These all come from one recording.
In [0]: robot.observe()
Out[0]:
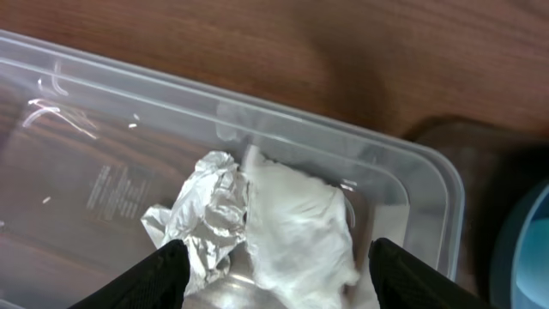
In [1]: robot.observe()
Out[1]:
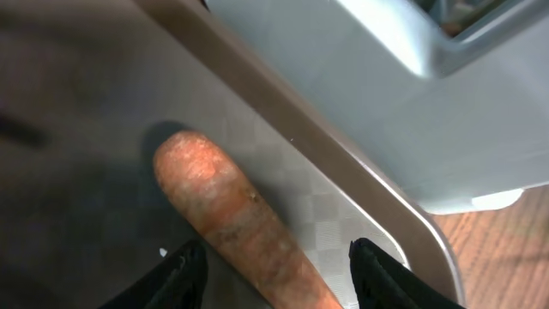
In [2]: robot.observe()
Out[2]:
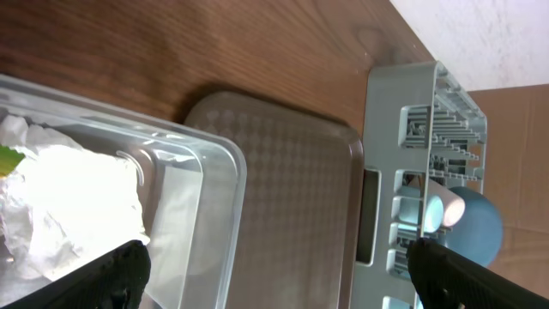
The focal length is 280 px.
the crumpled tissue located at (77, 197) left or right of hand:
Left
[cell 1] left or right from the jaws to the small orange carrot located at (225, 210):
Left
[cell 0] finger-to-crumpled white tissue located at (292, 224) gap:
9cm
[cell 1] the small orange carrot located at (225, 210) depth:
9cm
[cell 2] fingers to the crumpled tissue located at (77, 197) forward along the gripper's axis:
6cm
